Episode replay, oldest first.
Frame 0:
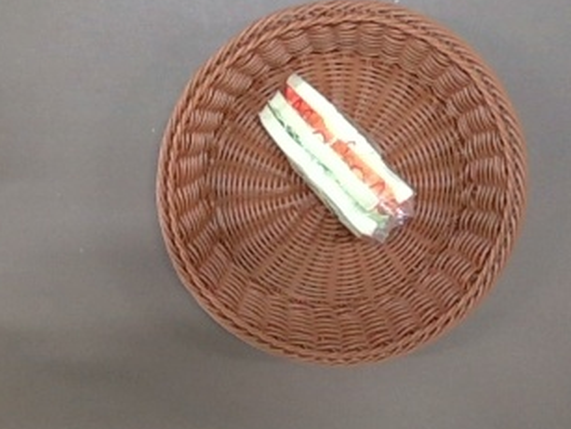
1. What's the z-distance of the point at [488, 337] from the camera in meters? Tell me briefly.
0.660m from the camera.
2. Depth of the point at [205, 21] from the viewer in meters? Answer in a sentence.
It's about 0.604m away.
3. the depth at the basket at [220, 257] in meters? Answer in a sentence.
It's 0.619m away.
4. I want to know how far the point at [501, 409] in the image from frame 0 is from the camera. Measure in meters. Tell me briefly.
Maybe 0.674m.
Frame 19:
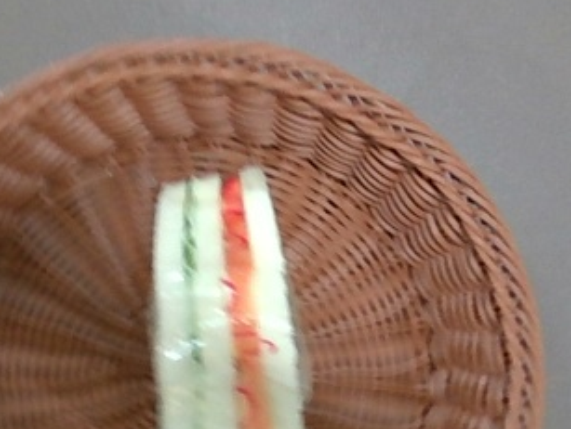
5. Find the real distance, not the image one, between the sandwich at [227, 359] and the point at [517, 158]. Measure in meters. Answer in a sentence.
That's roughly 0.189m.
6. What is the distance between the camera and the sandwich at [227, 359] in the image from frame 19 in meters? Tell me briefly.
Estimated at 0.251m.
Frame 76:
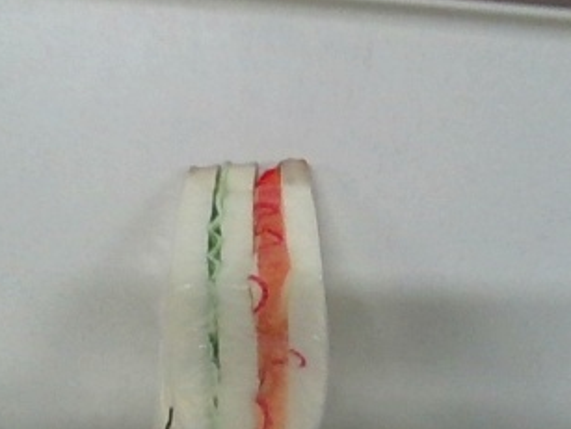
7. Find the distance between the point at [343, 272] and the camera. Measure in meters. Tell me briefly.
Close to 0.287m.
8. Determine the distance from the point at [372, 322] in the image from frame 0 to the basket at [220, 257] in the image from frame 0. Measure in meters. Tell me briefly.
Straight line: 0.143m.
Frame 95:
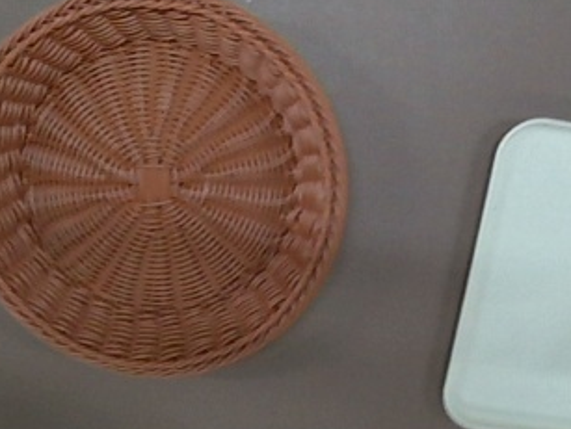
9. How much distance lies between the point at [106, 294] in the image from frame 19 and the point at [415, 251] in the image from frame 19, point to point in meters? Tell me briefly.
Best guess: 0.145m.
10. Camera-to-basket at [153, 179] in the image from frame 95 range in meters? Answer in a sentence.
The camera is 0.574m from the basket at [153, 179] in the image from frame 95.
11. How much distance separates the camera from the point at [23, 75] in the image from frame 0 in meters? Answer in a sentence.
It's about 0.609m away.
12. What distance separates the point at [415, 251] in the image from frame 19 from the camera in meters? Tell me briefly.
Depth: 0.333m.
